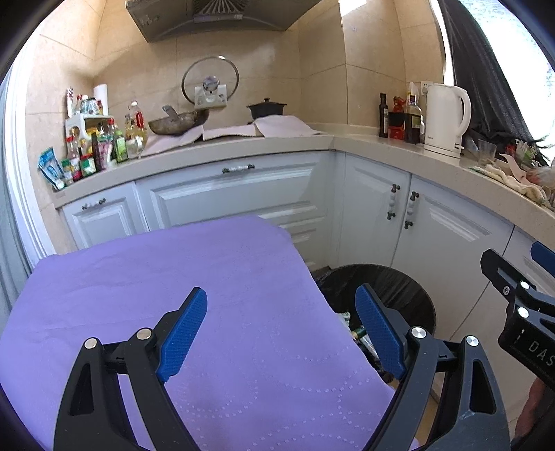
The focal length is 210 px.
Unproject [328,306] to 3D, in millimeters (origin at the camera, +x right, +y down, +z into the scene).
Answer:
(65, 100, 273)

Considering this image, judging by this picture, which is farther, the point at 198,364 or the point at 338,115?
the point at 338,115

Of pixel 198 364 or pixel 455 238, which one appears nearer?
pixel 198 364

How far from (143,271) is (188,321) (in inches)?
13.44

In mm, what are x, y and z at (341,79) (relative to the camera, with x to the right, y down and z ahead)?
(282, -717, 776)

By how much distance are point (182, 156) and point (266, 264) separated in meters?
0.512

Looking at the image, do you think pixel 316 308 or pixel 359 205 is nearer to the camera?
pixel 316 308

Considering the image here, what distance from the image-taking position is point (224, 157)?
2.232ft

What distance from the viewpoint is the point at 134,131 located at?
700mm

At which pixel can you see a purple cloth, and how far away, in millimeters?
[156, 283], 317 millimeters

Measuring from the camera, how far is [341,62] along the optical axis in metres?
0.727

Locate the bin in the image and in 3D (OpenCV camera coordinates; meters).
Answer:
[399, 294], at (0.260, 0.134, 0.399)

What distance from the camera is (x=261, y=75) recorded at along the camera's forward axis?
1.016m

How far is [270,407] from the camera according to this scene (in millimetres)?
158

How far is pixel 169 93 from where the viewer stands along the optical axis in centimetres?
89.5

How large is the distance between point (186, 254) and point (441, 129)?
2.675 feet

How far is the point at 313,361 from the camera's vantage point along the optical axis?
0.666ft

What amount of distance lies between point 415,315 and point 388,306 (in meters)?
0.068

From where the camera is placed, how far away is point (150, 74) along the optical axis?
78.6 cm
